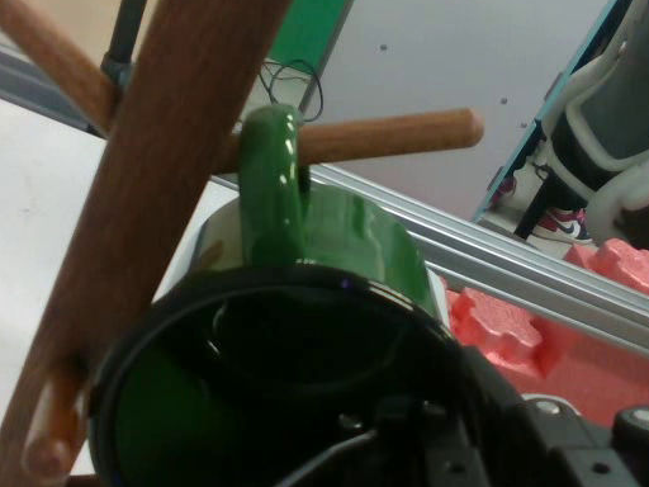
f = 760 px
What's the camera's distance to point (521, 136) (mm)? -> That's 1104 mm.
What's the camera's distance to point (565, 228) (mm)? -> That's 2138 mm.
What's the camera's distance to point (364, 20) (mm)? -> That's 1039 mm.
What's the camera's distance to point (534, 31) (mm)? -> That's 1020 mm.
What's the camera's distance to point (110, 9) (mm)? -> That's 902 mm.
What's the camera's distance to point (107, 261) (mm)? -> That's 152 mm.
